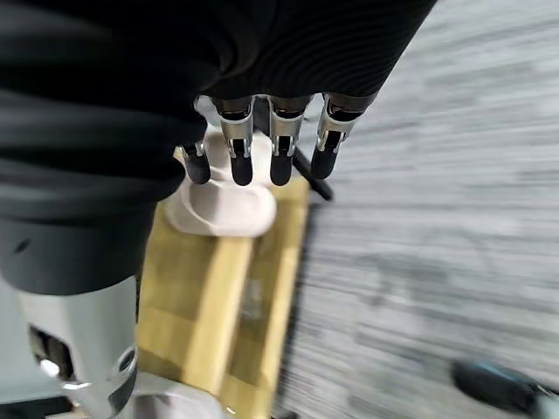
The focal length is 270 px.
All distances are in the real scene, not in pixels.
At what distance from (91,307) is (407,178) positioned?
2.314 feet

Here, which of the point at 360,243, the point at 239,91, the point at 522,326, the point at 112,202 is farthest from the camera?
the point at 360,243

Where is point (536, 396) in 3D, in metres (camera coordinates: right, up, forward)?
(0.441, -0.283, 0.438)

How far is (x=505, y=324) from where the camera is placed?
1.629 ft

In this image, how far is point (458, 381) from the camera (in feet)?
1.658

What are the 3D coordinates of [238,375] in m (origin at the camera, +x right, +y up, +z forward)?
(-0.057, -0.307, 0.557)

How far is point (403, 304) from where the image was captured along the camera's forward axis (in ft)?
1.889

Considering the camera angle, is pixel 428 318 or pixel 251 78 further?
pixel 428 318

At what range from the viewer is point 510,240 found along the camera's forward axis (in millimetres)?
526

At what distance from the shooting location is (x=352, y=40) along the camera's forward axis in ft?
0.214

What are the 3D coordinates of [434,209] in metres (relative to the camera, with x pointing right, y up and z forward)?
(0.366, 0.029, 0.603)

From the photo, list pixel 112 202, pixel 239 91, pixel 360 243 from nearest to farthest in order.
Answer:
pixel 112 202 < pixel 239 91 < pixel 360 243

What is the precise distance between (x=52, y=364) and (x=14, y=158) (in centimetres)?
5.3

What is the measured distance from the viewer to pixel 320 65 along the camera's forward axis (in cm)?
7.3

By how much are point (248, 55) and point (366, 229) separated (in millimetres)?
645

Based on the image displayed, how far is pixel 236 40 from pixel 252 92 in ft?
0.100

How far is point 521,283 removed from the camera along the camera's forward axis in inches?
19.75

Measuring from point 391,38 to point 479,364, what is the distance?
0.635 m

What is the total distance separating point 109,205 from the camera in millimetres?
56

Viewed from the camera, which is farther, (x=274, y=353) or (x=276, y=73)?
(x=274, y=353)

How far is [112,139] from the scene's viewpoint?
0.164ft

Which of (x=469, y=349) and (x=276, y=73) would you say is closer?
(x=276, y=73)

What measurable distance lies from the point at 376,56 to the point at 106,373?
113 mm
